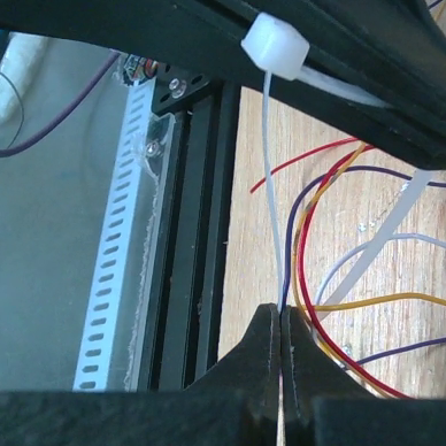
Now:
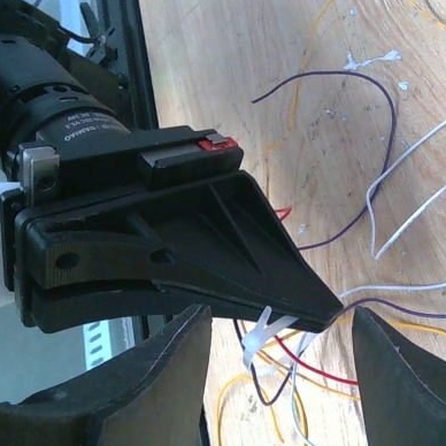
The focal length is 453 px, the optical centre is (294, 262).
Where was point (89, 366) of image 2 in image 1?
[95, 293]
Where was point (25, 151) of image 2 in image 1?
out of view
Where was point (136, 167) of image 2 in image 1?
out of view
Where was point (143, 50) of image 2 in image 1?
out of view
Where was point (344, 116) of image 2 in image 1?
out of view
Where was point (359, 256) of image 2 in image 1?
out of view
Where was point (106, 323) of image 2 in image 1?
[126, 249]
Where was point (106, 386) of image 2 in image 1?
on the gripper
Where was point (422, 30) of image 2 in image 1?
out of view
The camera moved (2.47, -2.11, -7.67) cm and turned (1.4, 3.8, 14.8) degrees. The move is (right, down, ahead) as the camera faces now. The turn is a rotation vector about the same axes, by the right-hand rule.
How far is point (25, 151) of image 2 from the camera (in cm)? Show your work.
In image 1: out of view, so can't triangulate
Depth ≈ 14.7 cm
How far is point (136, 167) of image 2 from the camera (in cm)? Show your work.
In image 1: out of view, so can't triangulate
Depth ≈ 17.9 cm
